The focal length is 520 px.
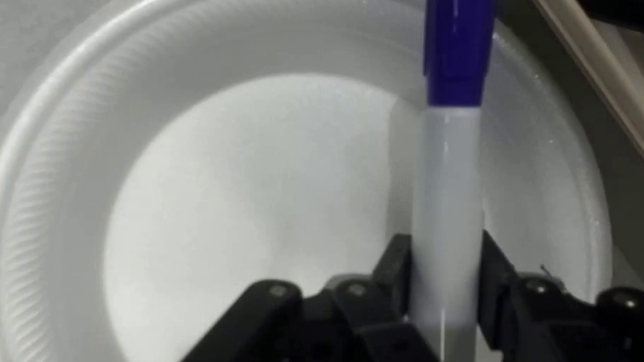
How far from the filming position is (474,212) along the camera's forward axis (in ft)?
0.493

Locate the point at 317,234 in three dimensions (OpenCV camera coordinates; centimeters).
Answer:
(-0.2, 2.1, 20.3)

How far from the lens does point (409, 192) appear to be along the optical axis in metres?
0.207

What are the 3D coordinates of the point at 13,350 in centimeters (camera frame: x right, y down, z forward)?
(-10.3, 5.7, 17.6)

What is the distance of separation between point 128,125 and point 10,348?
0.085 m

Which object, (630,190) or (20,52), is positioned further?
(630,190)

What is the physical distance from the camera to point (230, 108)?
0.197 meters

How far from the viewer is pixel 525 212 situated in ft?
0.670

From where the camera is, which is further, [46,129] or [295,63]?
[295,63]

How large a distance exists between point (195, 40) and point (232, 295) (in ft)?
0.312

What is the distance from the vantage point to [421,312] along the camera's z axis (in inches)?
6.05

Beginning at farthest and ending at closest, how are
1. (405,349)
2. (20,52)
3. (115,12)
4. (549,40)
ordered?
1. (549,40)
2. (20,52)
3. (115,12)
4. (405,349)

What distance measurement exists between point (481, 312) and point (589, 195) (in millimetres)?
79

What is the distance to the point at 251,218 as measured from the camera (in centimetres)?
20.0

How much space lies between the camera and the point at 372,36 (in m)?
0.191

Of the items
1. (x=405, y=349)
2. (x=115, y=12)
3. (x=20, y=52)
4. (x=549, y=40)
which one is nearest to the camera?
(x=405, y=349)

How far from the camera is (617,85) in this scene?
16.4 cm

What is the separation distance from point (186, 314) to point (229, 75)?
9.3 centimetres

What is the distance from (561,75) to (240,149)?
0.135 meters

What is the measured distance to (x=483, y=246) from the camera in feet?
0.502

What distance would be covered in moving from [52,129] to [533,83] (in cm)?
16.5

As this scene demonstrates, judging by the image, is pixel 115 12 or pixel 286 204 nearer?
pixel 115 12

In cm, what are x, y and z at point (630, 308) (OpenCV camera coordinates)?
(6.9, 2.9, 11.4)
